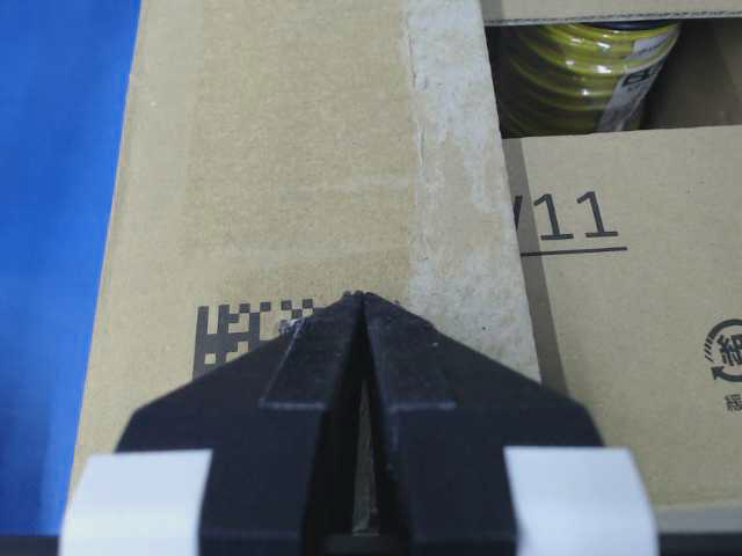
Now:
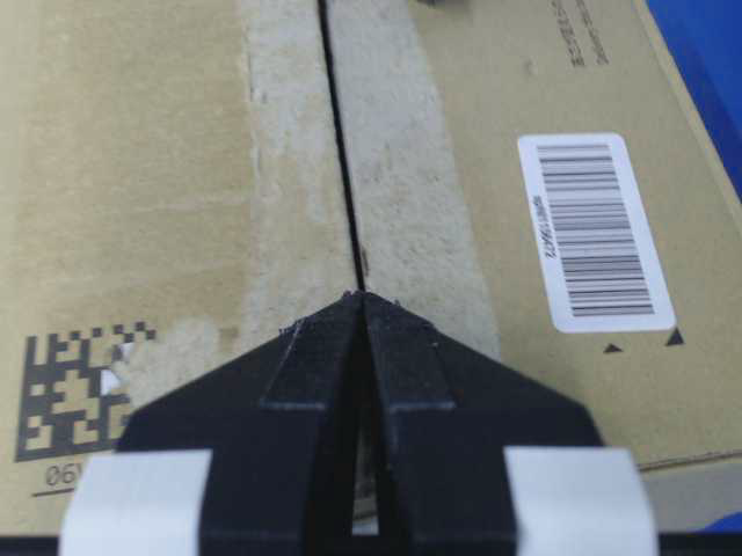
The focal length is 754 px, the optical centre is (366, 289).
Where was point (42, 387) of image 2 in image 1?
[214, 356]
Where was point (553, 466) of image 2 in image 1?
on the gripper
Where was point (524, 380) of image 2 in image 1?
on the gripper
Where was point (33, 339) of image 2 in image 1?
[204, 310]
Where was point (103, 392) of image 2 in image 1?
hidden
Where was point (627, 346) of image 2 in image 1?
out of view
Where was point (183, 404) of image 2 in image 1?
on the gripper
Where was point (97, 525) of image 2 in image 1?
on the gripper
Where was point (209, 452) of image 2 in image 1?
on the gripper
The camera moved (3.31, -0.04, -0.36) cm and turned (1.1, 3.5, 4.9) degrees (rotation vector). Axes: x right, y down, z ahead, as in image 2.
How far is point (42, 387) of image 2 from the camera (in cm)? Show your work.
Match in image 1: (214, 356)
Lens distortion: small
Without the rotation = (214, 356) rotated by (-1.1, -3.5, -4.9) degrees = (172, 387)
Disparity in x = 172 - 42 = 130 px
Pixels from centre = 172 - 366 = -194 px
Depth = (focal length * move right - pixels from centre * move ahead) / disparity = (754 * 3.31 - (-194) * (-0.36)) / 130 = (2495.74 - 69.84) / 130 = 2425.9 / 130 = 18.7 cm
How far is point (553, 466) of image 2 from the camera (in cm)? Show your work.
Match in image 1: it moves with the camera, so can't triangulate
Estimated depth: about 8.1 cm
